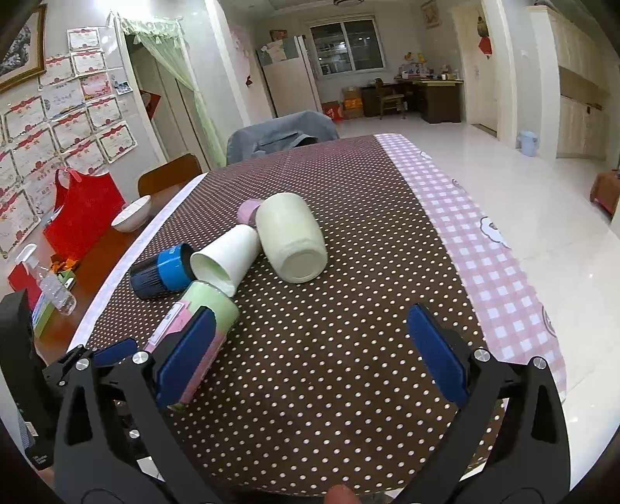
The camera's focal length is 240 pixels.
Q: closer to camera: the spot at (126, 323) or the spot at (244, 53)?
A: spot at (126, 323)
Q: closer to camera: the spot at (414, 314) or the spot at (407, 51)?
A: spot at (414, 314)
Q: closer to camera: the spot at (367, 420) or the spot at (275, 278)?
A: spot at (367, 420)
